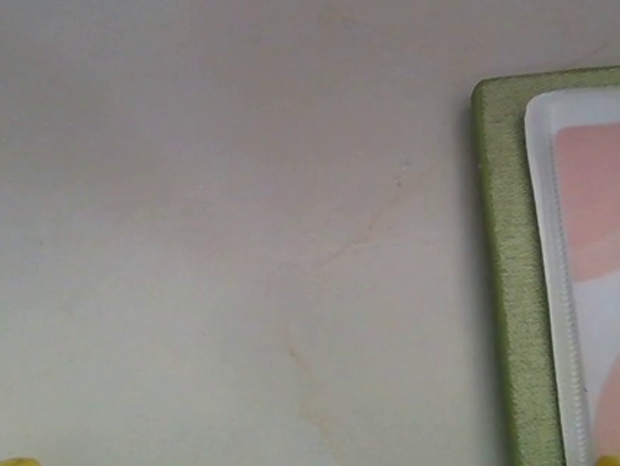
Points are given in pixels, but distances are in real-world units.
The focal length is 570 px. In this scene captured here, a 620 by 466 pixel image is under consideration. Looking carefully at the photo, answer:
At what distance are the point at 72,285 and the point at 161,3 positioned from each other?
58 mm

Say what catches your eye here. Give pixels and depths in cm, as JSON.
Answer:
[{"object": "card holder", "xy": [518, 363], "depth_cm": 10.5}]

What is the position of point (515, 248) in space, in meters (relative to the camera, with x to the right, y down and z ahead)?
(0.039, 0.003, 0.109)

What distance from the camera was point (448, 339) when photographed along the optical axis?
0.11 m

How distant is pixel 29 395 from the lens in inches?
4.03

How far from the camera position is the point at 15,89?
0.11 m

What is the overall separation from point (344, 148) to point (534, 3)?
0.05 m

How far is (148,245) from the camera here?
0.11m

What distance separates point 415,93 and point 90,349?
80 mm

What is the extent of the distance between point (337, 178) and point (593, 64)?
0.06m

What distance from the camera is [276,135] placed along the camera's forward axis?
4.43 inches

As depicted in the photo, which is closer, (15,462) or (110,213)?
(15,462)

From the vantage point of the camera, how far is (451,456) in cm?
10.3

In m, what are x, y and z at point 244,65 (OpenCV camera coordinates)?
(-0.013, -0.033, 0.115)

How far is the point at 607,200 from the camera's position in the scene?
0.361ft

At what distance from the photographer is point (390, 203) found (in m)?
0.11
